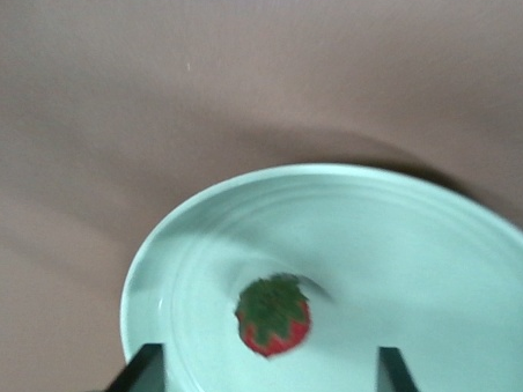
Query: the strawberry at (273,315) how wide
A. 30 mm B. 201 mm C. 56 mm D. 106 mm
Result: A. 30 mm
Query: Any idea how far the plate at (479,310) is from the strawberry at (273,315)?
A. 82 mm B. 39 mm
Result: A. 82 mm
